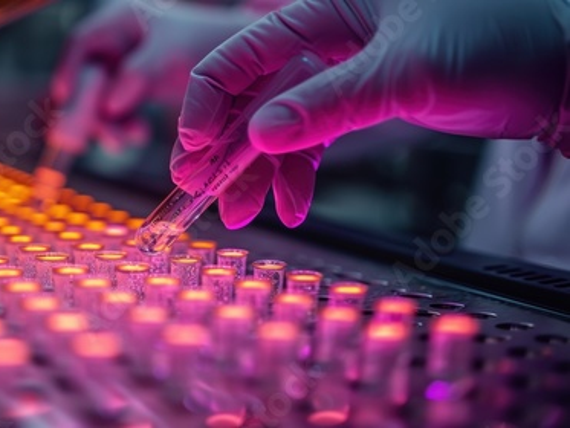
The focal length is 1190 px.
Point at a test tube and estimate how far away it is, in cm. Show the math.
Location: (217, 165)
Edge pixels: (144, 251), (310, 55)
Apparent size = √((310 − 144)² + (251 − 55)²) = 257 px
True size ≈ 9.1 cm
Depth = focal length × true size ÷ apparent size = 1190 × 9.1 ÷ 257 = 42.1 cm
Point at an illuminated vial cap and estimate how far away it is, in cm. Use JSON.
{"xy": [2, 352], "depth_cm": 30.9}
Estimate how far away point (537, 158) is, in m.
0.605
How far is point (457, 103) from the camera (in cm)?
39.2
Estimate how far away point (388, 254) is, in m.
0.453
